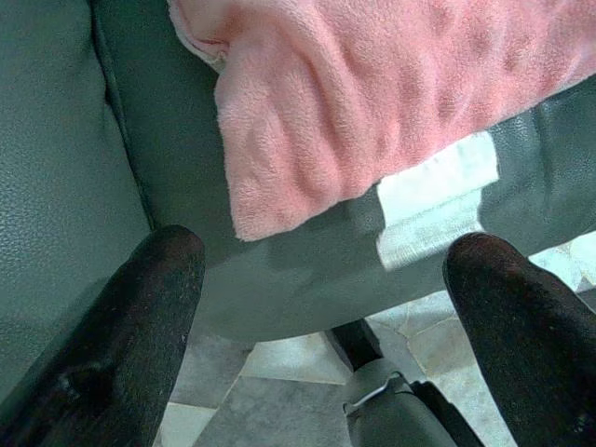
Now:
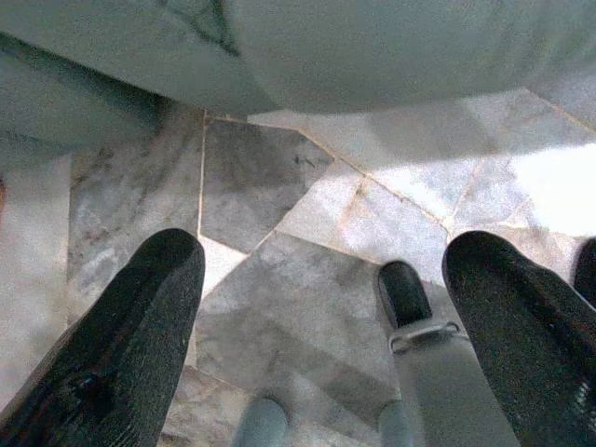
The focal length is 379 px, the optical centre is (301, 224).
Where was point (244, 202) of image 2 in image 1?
[202, 354]
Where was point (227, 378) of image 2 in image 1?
out of view
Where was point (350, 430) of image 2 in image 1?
out of view
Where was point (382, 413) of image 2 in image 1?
out of view
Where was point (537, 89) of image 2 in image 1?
hidden
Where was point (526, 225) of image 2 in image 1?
hidden
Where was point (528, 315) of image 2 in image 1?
on the gripper
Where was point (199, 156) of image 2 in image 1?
hidden
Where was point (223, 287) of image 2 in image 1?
out of view
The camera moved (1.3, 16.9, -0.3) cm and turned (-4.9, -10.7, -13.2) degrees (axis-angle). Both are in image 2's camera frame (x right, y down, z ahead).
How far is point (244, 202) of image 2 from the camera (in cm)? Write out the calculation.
Same point in image 1: (202, 354)
Lens distortion: small
With the camera's turn undone = (202, 354) rotated by (4.9, 10.7, 13.2) degrees = (254, 299)
Shift in y = 299 - 202 = 97 px
Pixels from centre = 299 - 224 = 75 px
Depth = (focal length × move down - pixels from centre × move ahead) / shift = (379 × 16.9 - 75 × (-0.3)) / 97 = (6405.1 - (-22.5)) / 97 = 6427.6 / 97 = 66.3 cm
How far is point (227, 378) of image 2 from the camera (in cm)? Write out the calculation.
Same point in image 1: out of view, so can't triangulate
Estimated depth ≈ 67.6 cm
